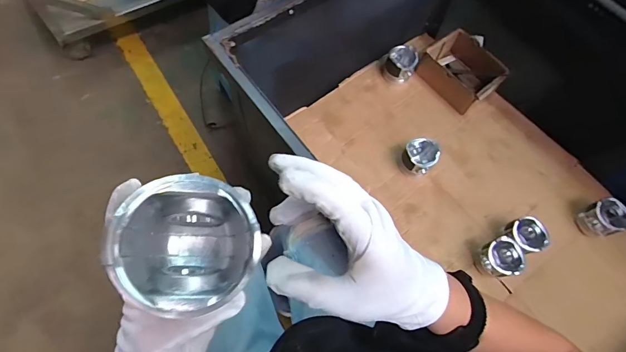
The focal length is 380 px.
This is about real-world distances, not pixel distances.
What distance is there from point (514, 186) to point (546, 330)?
2.149 ft

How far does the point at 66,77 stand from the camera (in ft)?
4.37

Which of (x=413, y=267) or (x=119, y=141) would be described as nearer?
(x=413, y=267)

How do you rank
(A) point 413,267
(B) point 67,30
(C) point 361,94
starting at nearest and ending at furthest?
(A) point 413,267, (C) point 361,94, (B) point 67,30

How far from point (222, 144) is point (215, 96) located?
0.17 m

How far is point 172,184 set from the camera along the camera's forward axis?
0.738 feet

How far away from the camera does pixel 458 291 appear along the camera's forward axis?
0.34m

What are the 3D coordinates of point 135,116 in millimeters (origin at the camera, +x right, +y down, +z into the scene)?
(-616, -208, 1308)

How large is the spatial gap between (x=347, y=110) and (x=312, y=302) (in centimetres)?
83.1

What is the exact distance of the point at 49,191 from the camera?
3.850ft

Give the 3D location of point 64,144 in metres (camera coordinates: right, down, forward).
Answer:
(-0.807, -0.102, 1.222)

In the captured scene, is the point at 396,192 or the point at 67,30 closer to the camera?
the point at 396,192

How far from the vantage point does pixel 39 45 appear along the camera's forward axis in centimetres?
139.4

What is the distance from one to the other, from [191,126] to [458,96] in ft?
2.85

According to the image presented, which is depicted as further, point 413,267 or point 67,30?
point 67,30

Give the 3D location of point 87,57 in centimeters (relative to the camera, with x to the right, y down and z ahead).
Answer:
(-83.0, -43.5, 138.4)

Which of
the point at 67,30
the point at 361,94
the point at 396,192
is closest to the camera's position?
the point at 396,192

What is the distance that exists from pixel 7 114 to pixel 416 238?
1356 mm

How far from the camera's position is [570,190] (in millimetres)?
960

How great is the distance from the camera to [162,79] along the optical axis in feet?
4.49

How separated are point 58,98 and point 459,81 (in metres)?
1.29

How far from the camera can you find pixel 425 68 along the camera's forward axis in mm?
1044

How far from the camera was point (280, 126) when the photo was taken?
23.99 inches
